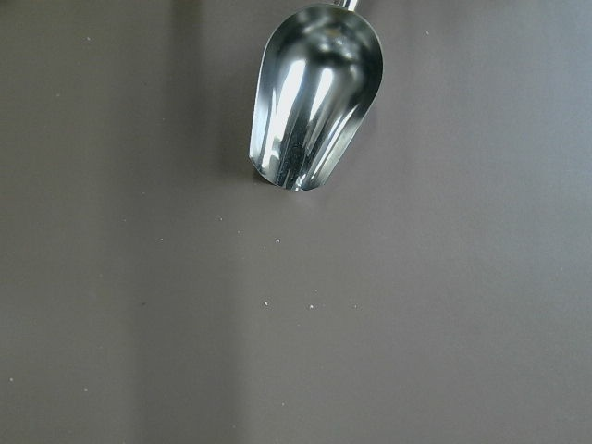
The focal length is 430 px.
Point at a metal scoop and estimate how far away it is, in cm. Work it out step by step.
Location: (321, 65)
Opposite edges: (259, 79), (368, 106)
Apparent size = sqrt((368 - 259)^2 + (106 - 79)^2) = 112 px
True size: about 9.0 cm
Depth = focal length * true size / apparent size = 430 * 9.0 / 112 = 34.6 cm
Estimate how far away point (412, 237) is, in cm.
37.3
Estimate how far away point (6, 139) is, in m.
0.375
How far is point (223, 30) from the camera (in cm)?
37.9
